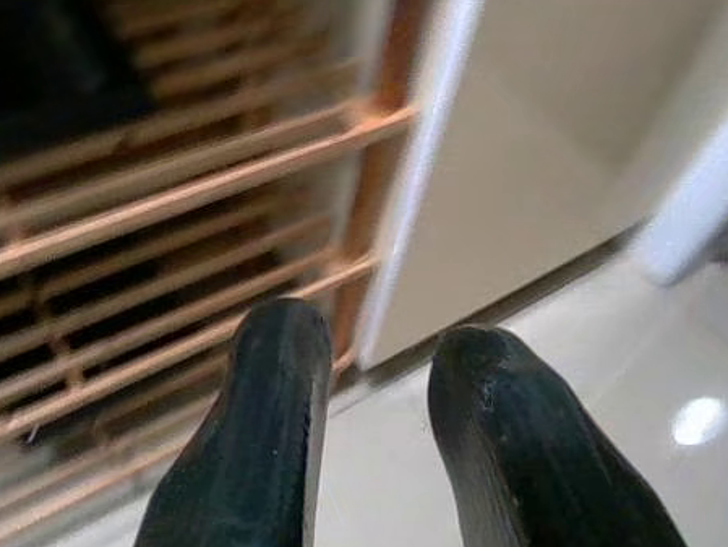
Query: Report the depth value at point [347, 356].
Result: About 790 mm.
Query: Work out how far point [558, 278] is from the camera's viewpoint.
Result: About 973 mm.
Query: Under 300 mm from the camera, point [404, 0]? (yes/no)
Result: No.
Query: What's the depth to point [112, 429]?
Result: About 743 mm.
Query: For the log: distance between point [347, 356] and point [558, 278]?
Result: About 365 mm.
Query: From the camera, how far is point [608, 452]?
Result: About 69 mm.
